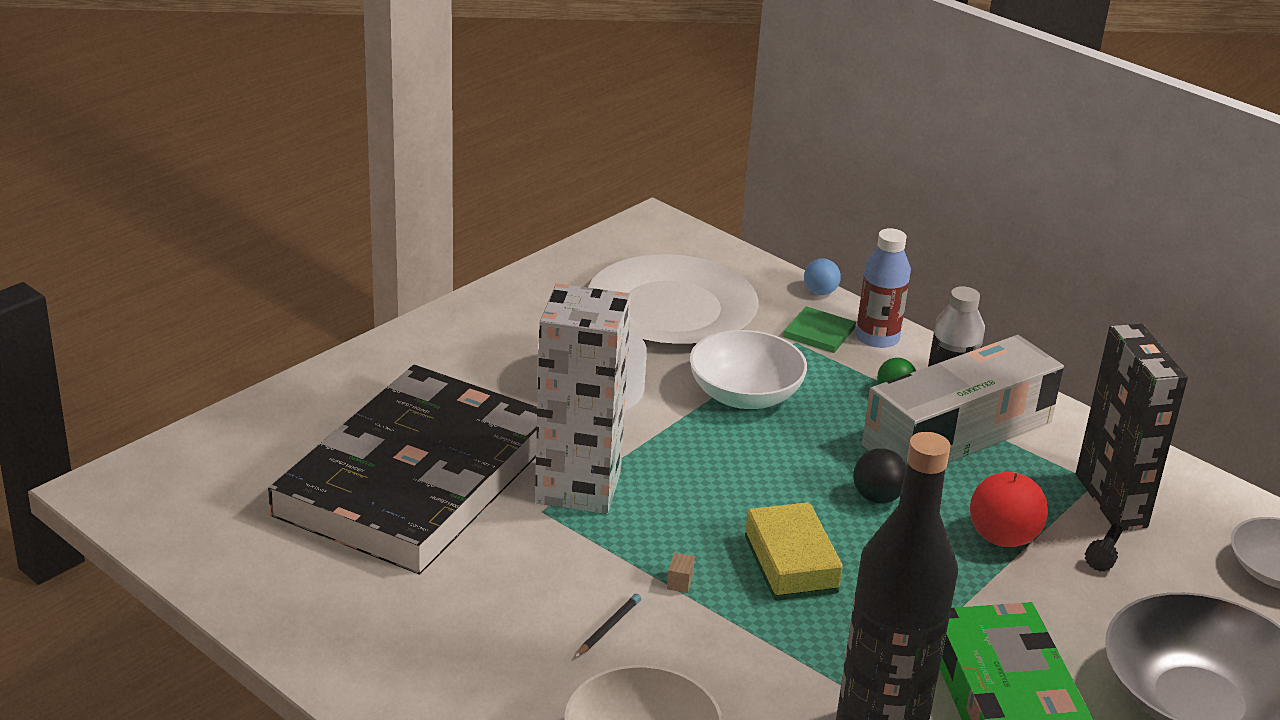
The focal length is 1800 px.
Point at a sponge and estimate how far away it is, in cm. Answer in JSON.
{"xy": [793, 551], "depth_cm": 165.0}
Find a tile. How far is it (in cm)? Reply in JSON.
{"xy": [819, 329], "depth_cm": 202.3}
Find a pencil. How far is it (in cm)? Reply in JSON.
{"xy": [609, 623], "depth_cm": 159.3}
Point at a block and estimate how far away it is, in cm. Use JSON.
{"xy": [680, 572], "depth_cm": 163.4}
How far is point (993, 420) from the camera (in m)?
1.843
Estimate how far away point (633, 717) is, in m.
1.498
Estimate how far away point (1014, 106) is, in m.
2.107
